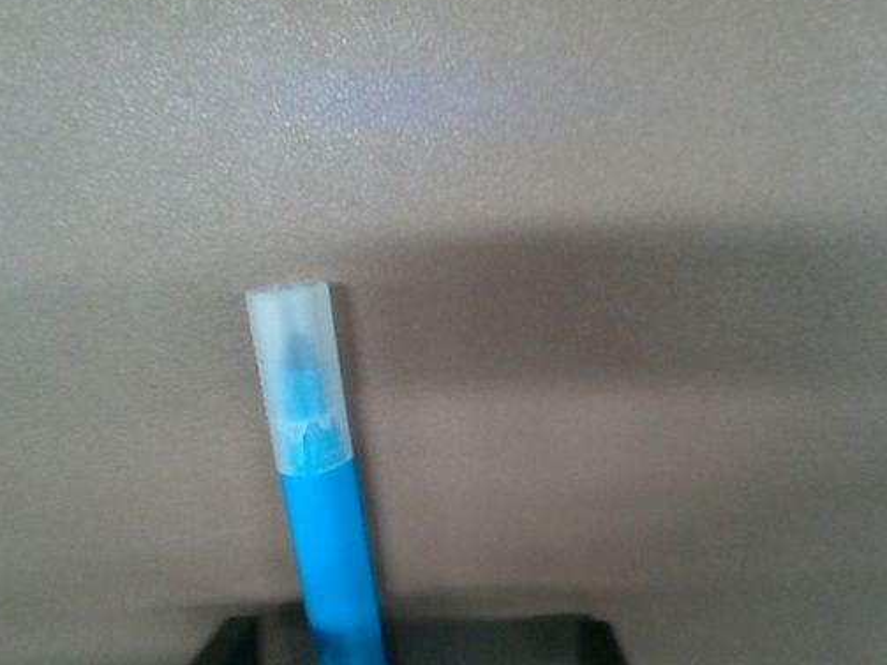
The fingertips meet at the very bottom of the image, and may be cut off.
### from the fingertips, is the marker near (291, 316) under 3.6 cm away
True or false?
False.

